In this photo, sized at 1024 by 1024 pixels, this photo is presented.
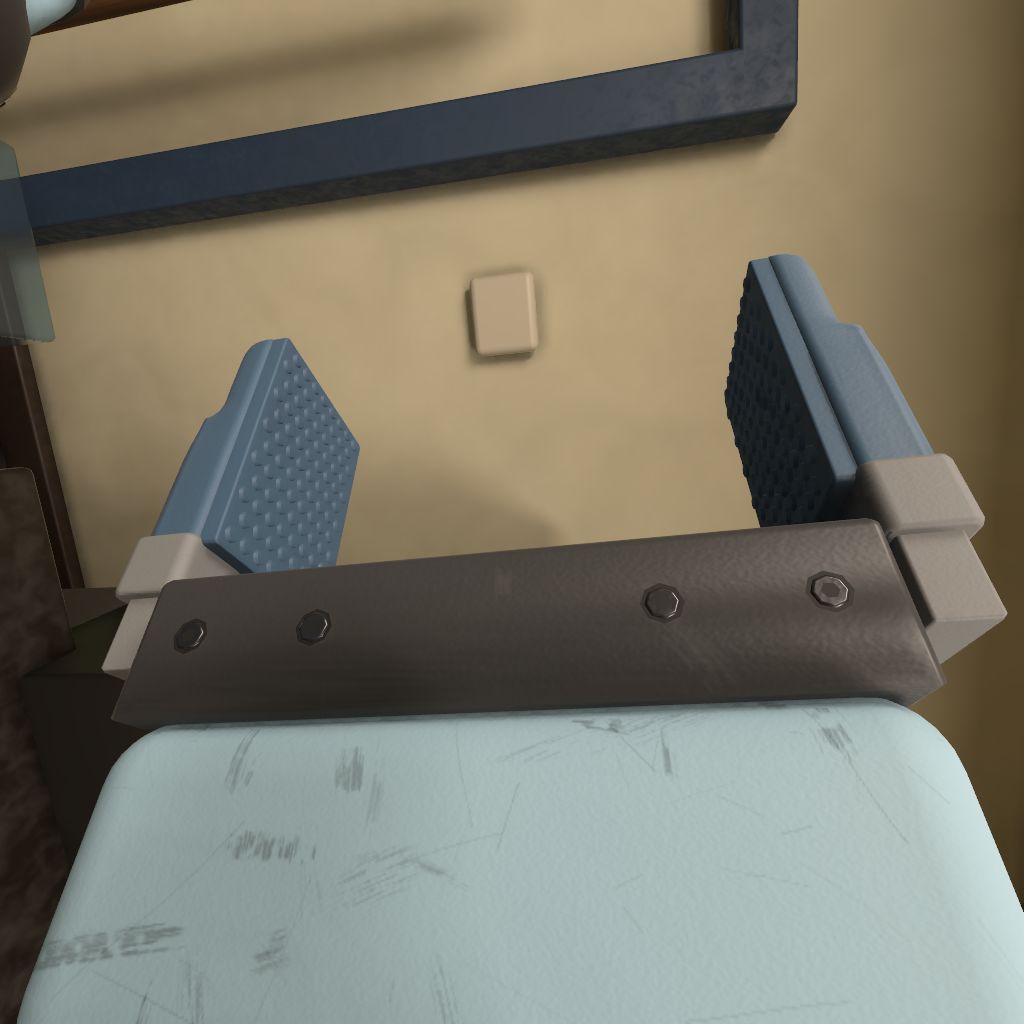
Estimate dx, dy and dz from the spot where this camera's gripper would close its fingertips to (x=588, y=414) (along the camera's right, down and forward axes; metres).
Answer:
(0.207, -0.233, 1.370)

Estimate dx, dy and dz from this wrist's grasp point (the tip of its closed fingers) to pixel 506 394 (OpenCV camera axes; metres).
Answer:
(-0.017, -0.292, 1.392)

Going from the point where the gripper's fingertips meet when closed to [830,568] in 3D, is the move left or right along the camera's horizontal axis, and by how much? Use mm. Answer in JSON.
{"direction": "right", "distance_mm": 34}

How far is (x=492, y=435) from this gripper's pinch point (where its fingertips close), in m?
1.432

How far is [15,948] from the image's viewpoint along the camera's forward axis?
3.207 feet

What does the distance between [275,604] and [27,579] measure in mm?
1305

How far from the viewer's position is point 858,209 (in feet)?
4.303

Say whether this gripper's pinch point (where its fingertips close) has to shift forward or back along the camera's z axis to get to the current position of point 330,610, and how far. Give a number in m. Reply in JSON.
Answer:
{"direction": "back", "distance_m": 0.056}

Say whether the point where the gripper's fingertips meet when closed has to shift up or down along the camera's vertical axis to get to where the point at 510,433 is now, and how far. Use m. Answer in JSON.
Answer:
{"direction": "up", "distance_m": 0.187}

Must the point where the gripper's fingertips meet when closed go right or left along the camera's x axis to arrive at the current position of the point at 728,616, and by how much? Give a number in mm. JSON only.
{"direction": "right", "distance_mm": 22}

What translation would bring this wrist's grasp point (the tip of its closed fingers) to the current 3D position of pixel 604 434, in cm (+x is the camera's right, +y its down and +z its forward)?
(25.1, -17.9, 137.4)

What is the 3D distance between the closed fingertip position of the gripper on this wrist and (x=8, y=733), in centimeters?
131.9

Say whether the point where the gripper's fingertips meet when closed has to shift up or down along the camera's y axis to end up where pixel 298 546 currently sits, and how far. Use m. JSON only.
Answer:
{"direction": "down", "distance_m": 0.040}

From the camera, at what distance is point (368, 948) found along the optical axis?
50 mm

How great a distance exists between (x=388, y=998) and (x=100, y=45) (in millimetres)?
2247

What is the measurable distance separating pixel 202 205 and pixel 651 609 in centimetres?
178.5

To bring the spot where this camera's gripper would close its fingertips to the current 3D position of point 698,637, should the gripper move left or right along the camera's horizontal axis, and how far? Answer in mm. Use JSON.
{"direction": "right", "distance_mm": 19}

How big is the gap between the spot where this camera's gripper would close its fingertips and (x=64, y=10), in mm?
194

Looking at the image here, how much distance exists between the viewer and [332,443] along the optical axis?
0.441ft

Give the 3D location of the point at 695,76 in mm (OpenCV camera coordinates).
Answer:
(397, -942, 1188)
